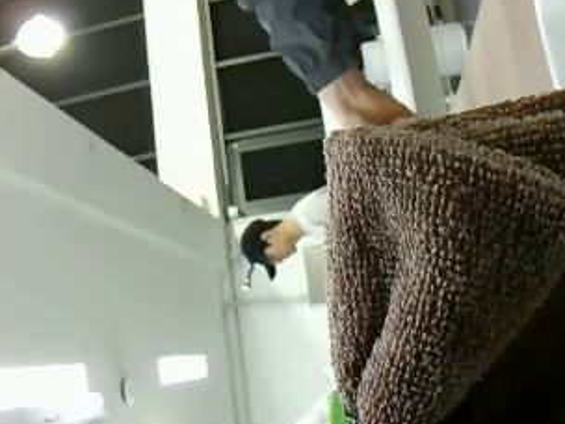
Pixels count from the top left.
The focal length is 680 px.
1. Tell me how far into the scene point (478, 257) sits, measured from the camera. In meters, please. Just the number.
0.096
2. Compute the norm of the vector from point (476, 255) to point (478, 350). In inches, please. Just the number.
0.7
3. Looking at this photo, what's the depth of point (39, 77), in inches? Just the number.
217.4
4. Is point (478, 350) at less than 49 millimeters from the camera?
No.
